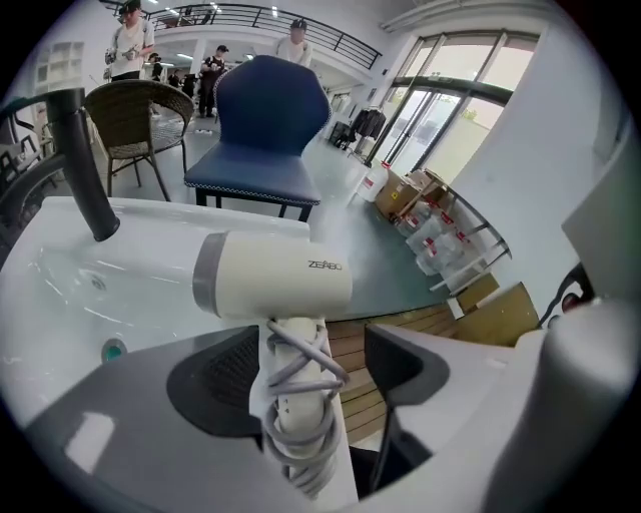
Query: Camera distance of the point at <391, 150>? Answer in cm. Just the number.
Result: 278.9
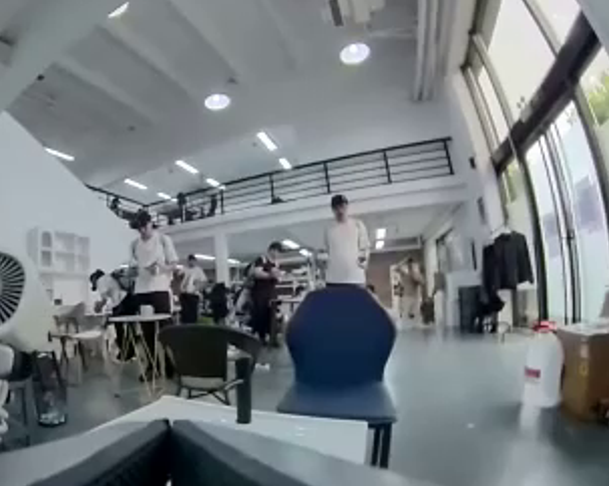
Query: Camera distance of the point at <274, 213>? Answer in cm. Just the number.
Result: 651.4
